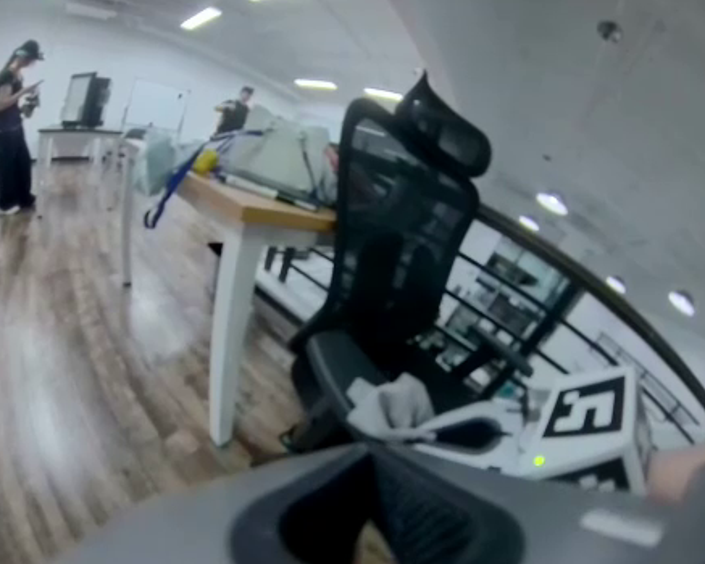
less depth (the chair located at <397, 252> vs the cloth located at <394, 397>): the cloth
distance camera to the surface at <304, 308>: 143.9 centimetres
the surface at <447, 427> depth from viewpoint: 19.2 centimetres
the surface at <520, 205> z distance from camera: 496.1 centimetres
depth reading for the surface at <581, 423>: 8.9 centimetres
